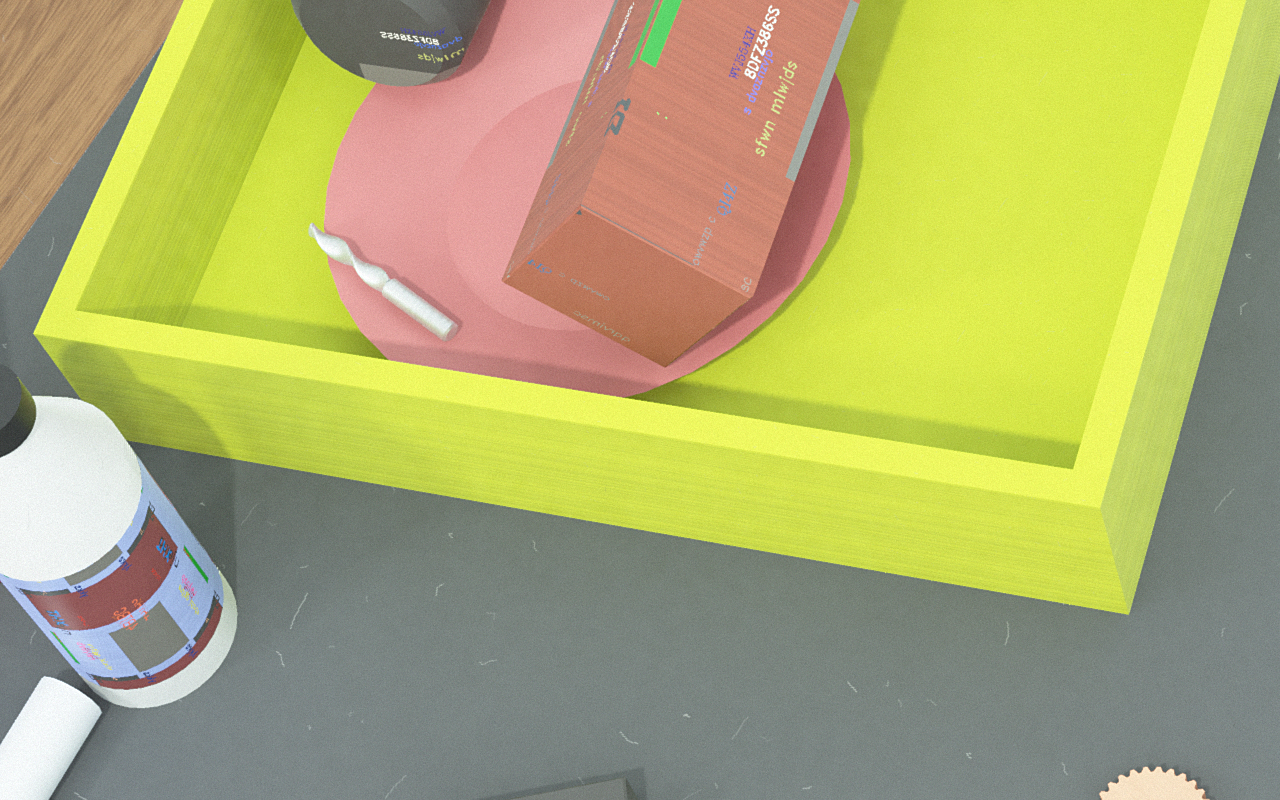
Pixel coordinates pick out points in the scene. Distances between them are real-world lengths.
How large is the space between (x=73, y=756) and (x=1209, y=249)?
0.44 m

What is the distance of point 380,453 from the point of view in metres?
1.27

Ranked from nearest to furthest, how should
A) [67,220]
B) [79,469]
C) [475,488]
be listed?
[79,469] < [475,488] < [67,220]

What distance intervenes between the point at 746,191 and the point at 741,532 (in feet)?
0.40

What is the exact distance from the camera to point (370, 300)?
1316 millimetres

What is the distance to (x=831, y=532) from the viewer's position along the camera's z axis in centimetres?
121.2

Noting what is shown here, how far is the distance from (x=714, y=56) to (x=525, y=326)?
0.14m

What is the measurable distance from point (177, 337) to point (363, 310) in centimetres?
8.2

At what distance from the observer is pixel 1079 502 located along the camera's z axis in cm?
113.6

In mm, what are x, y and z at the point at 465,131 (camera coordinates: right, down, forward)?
(-68, -104, 1361)

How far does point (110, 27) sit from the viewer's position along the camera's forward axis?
2.38 meters

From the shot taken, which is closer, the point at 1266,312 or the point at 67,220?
the point at 1266,312

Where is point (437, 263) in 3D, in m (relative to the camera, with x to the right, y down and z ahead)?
(-0.077, -0.052, 1.332)

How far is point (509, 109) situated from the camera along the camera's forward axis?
136.4cm

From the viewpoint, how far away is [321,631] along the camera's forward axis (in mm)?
1270

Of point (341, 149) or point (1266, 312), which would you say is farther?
point (341, 149)

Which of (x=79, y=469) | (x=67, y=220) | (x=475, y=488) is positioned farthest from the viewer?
(x=67, y=220)

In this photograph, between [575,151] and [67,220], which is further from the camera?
[67,220]

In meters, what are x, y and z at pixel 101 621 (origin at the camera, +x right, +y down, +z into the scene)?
(-0.186, 0.077, 1.217)

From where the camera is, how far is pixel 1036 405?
1.24 m

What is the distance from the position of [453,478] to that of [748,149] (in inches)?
6.50

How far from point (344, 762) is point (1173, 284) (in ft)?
1.10

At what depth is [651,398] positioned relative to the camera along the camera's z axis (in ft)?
4.21
